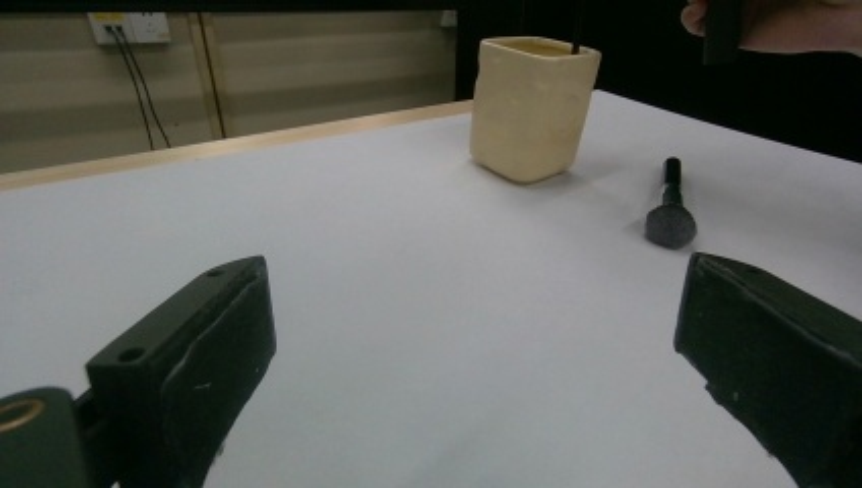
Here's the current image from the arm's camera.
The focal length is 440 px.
> How wide must the gripper open to fit around the cup located at (537,78) (inches)? Leave out the unit.
3.8
> In this picture, how far from the camera is the black-handled makeup brush located at (671,228) (inches)? Leave out the unit.
12.4
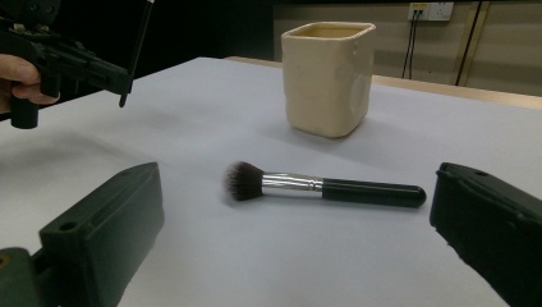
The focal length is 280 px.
> How wide must the gripper open to fit around the cream square cup located at (327,47) (inches)? Leave out the unit.
3.7
> In this picture, how far from the camera is the cream square cup located at (327,47) (inches)? Leave out the unit.
10.0
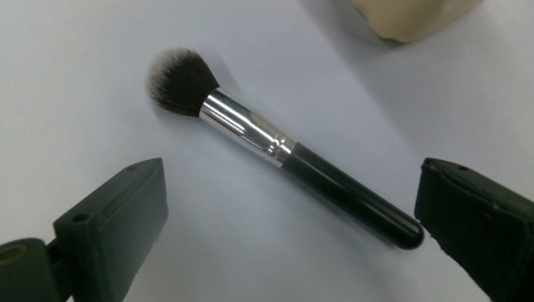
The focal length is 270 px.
> How wide must the gripper open to fit around the handle located at (309,167) (inches)? Leave out the unit.
0.6
> In this picture, how far from the camera is the handle located at (309,167) (inches)? Leave out the unit.
5.4
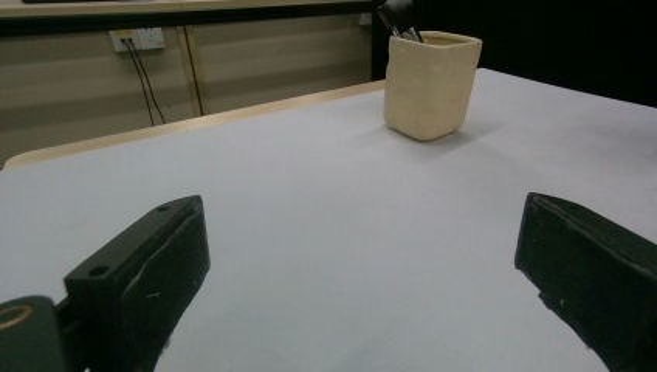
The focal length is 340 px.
> In this picture, how far from the camera is the cream square cup located at (431,67) (inches)? Leave out the unit.
13.6
